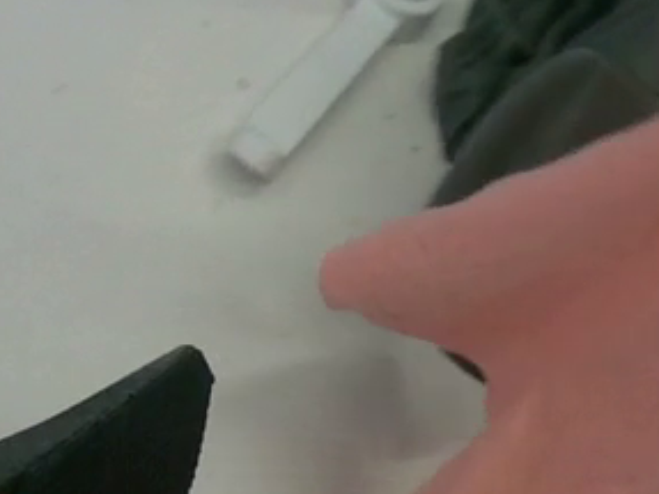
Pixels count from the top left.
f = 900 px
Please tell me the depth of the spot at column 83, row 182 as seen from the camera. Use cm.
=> 47.8 centimeters
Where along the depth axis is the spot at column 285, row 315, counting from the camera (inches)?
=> 18.6 inches
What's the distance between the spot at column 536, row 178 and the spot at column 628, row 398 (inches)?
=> 3.5 inches
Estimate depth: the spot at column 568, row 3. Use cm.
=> 62.3 centimeters
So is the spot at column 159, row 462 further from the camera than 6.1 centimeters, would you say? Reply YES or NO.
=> YES
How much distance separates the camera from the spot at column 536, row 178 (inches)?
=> 11.2 inches
